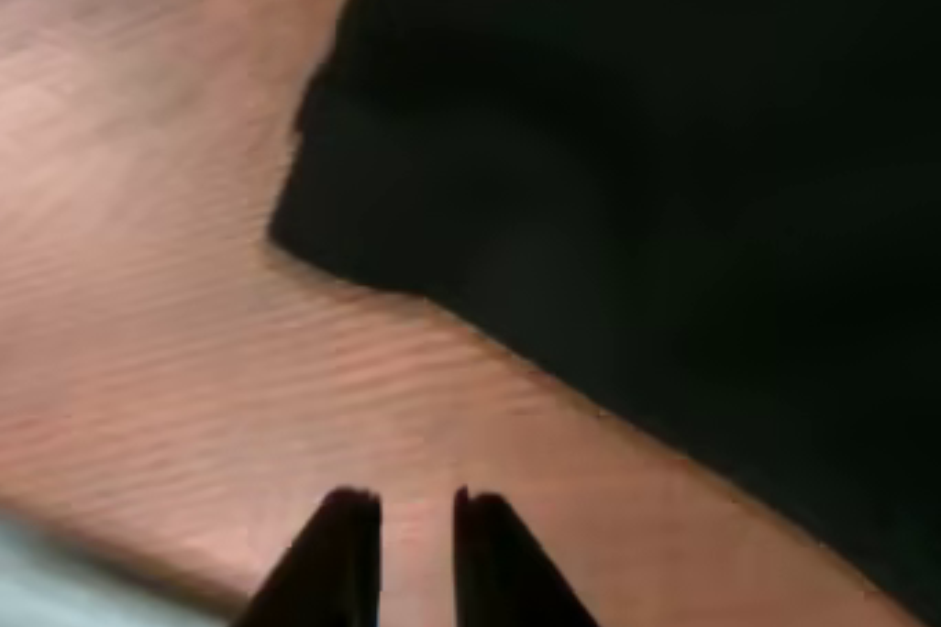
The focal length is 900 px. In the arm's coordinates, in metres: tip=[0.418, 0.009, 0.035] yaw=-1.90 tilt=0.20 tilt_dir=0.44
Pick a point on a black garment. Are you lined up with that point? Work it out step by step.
Black garment: at (865, 70)
Where the gripper would land: (458, 348)
Offset right in the picture ≈ 0.053 m
Offset up in the picture ≈ 0.045 m
Picture right, in the arm's axes = (cos(yaw), sin(yaw)) = (cos(-1.90), sin(-1.90)) = (-0.323, -0.946)
Picture up, in the arm's axes = (-sin(yaw), cos(yaw)) = (0.946, -0.323)
Move = offset right × picture right + offset up × picture up = 0.053 × (-0.323, -0.946) + 0.045 × (0.946, -0.323) = (0.025, -0.065) m
Goal = tip + move = (0.418, 0.009) + (0.025, -0.065) = (0.443, -0.056) m
Length of the move = √(0.025² + (-0.065)²) = 0.070 m
Lined up (within 0.02 m)? 0.070 ≥ 0.02, so no
